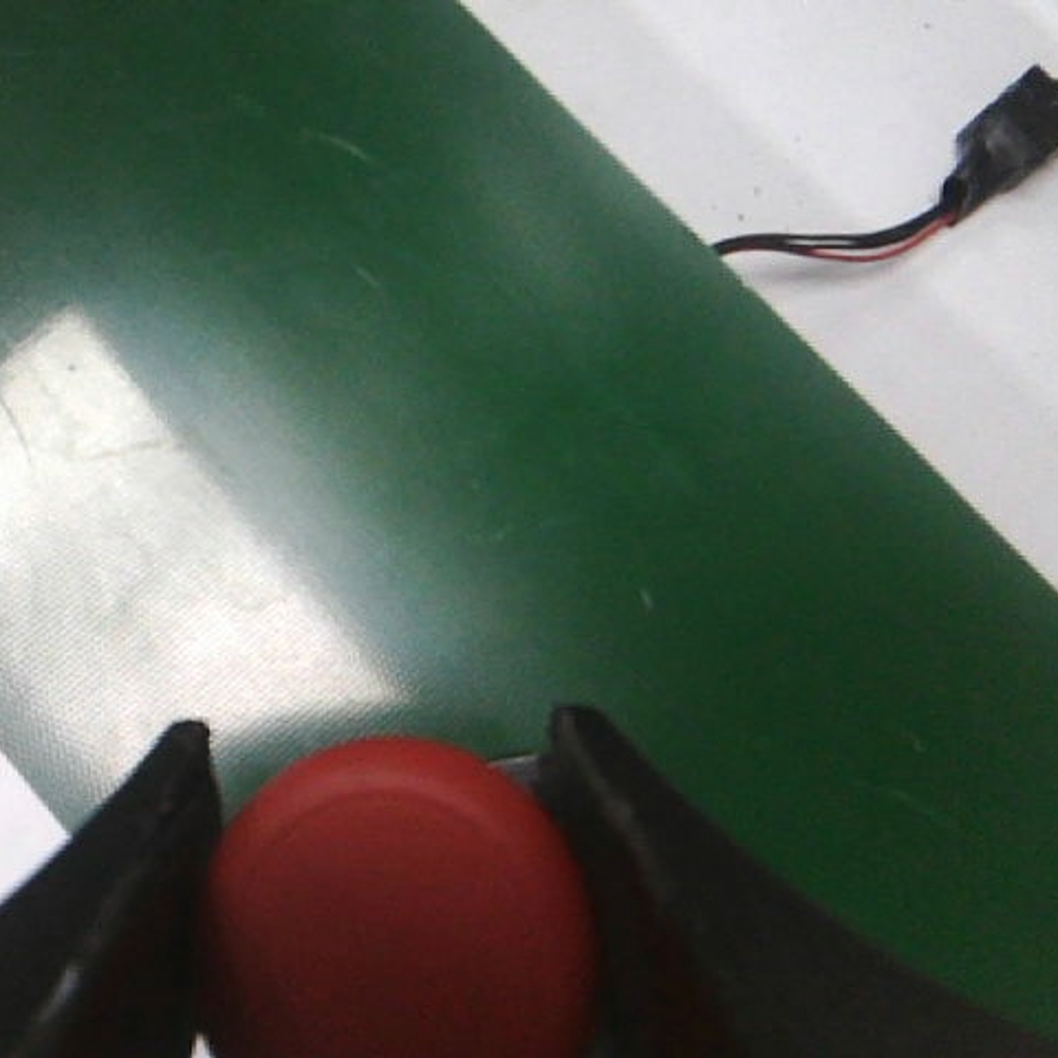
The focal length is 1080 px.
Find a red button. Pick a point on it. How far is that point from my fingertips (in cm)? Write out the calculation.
Where the fingertips would meet: pixel (404, 801), depth ≈ 11.7 cm
Red button: pixel (395, 913), depth ≈ 9.3 cm
Ahead = object depth − fingertip depth = 9.3 − 11.7 = -2.4 cm
Right of the fingertips ≈ -0.1 cm
Down from the fingertips ≈ 0.3 cm
Straight-line distance = √(ahead² + right² + down²) = √((-2.4)² + (-0.1)² + 0.3²) = 2.4 cm
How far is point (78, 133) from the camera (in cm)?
19.8
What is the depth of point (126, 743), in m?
0.175
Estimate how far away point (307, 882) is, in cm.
9.5
